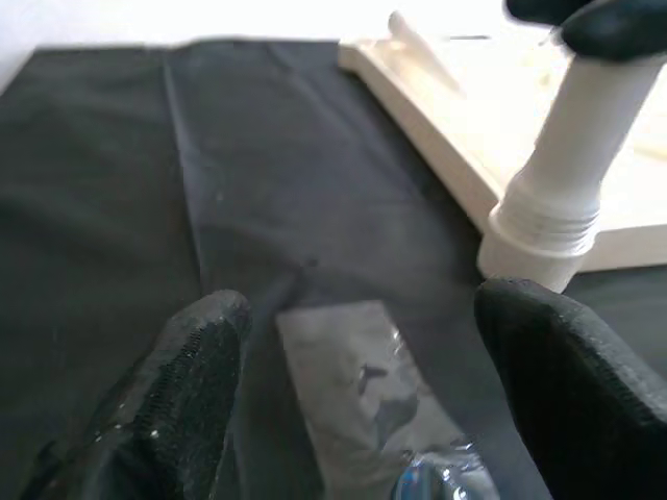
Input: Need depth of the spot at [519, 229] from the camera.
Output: 265 millimeters
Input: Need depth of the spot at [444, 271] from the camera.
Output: 302 millimeters
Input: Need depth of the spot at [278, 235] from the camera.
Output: 326 millimeters
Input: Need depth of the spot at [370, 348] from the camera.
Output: 251 millimeters
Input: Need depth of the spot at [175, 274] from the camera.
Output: 290 millimeters
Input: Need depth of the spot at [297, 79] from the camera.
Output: 574 millimeters
